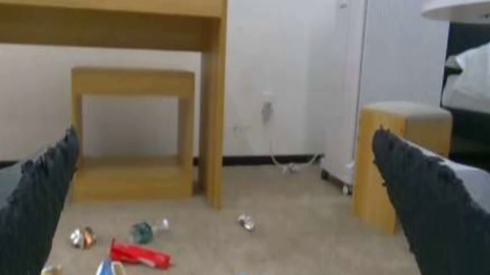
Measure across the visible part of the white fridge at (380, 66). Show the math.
Physical span ~ 58.1 cm
Edge pixels: (331, 60), (443, 74)
Span in pixels = sqrt((443 - 331)**2 + (74 - 60)**2) = 113 px
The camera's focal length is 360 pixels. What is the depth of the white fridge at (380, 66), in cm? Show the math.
Depth = focal length * physical span / span in pixels = 360 * 58.1 / 113 = 185.1 cm
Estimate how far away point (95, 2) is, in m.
1.456
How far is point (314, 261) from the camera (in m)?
1.285
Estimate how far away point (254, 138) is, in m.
2.341
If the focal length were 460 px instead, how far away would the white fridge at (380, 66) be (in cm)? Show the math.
Depth = focal length * physical span / span in pixels = 460 * 58.1 / 113 = 236.5 cm
